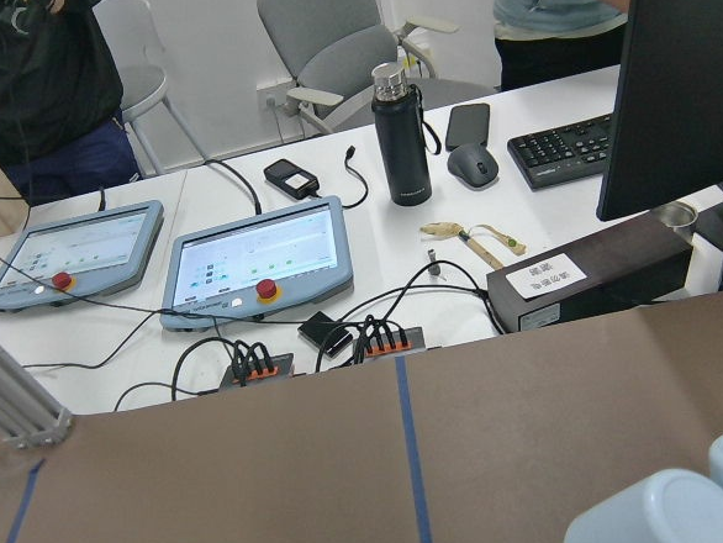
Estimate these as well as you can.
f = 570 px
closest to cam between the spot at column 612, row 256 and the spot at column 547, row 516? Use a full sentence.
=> In the depth comparison of the spot at column 612, row 256 and the spot at column 547, row 516, the closer one is the spot at column 547, row 516.
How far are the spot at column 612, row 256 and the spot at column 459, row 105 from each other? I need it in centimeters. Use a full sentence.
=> The estimated distance from the spot at column 459, row 105 to the spot at column 612, row 256 is 55.6 cm.
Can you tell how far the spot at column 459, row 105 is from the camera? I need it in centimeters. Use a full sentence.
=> The estimated depth of the spot at column 459, row 105 from the camera is 113.3 cm.
